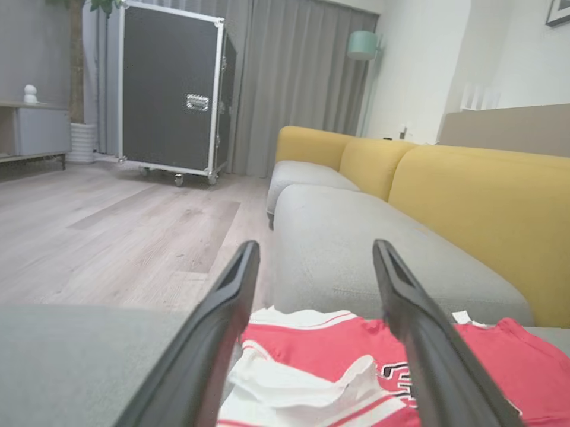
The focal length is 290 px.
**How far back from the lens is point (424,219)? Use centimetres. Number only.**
119.3

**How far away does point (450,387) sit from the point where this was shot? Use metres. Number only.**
0.054

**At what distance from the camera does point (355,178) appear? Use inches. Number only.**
85.7

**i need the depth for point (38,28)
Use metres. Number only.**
2.424

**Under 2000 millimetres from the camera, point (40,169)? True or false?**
false

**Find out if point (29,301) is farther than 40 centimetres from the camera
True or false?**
true

